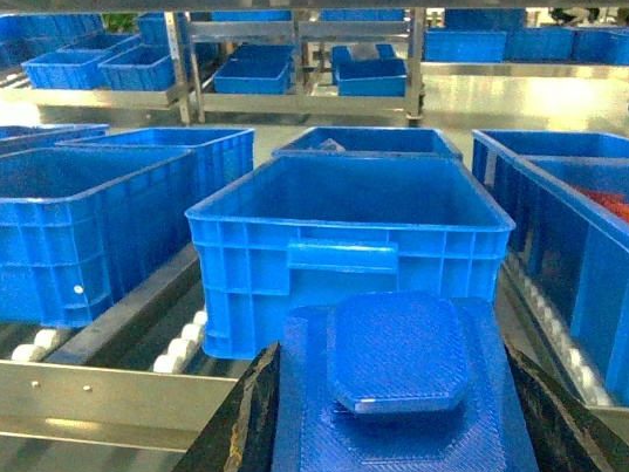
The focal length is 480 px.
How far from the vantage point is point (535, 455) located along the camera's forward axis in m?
0.067

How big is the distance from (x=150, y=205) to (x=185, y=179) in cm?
15.7

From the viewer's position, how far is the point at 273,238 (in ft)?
1.519

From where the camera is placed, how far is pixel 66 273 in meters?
0.577

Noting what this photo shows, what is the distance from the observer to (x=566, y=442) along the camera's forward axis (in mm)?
62

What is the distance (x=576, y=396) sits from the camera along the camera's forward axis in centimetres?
47.3

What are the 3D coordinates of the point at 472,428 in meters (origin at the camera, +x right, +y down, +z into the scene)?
(0.023, 0.029, 0.067)

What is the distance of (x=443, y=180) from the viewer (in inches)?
32.75

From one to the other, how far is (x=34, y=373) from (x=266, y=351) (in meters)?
0.506

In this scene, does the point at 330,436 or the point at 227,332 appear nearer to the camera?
the point at 330,436

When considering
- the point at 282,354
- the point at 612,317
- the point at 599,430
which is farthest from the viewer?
the point at 612,317

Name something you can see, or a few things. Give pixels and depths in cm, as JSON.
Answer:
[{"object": "empty blue bin", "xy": [348, 262], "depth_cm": 44.2}]

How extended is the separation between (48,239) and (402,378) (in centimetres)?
58.5

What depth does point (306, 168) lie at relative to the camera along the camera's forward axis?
86.9 centimetres

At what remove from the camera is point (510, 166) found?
86.6 centimetres

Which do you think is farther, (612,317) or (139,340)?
(139,340)

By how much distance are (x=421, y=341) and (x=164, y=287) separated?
2.109 feet

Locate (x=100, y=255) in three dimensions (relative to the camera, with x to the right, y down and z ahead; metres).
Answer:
(-0.268, 0.026, 0.611)
